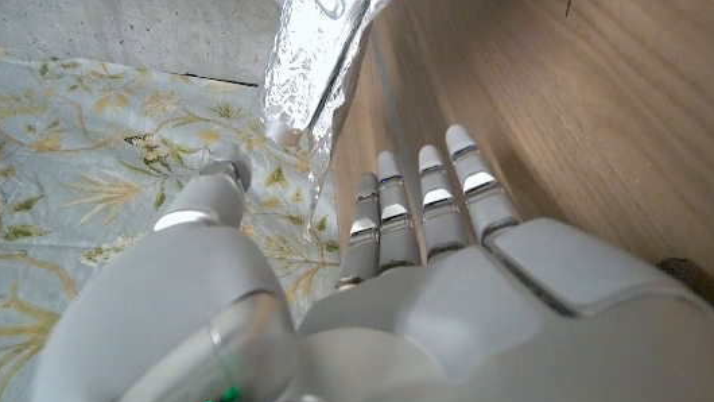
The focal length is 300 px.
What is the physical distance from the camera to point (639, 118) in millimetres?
148

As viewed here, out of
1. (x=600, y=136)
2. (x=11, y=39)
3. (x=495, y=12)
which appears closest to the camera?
(x=600, y=136)

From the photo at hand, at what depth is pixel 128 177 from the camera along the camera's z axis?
50.3 cm

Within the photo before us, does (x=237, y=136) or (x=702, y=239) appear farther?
(x=237, y=136)

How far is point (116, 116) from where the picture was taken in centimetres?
58.3

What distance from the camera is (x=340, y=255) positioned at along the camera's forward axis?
1.849 feet

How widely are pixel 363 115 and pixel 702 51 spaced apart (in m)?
0.418

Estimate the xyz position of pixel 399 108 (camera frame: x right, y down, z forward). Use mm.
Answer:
(55, -110, 388)

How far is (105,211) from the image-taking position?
452 mm

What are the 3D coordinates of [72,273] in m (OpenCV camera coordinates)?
(-0.364, 0.084, 0.382)

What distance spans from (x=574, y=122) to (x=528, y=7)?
0.304ft

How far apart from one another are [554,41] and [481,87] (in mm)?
63

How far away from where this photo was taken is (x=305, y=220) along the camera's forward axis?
586 millimetres

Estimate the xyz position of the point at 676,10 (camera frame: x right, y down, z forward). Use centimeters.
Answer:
(14.8, -8.1, 13.8)

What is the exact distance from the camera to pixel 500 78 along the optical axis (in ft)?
0.764

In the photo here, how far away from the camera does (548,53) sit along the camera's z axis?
196mm

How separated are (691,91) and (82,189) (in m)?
0.662

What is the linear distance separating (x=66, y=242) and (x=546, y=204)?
0.558 metres

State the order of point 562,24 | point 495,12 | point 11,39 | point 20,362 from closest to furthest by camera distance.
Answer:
point 562,24
point 495,12
point 20,362
point 11,39

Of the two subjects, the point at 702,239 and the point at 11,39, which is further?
the point at 11,39

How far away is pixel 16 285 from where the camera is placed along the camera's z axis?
0.354 m

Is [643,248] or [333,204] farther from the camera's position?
[333,204]

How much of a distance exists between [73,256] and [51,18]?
2.033 feet
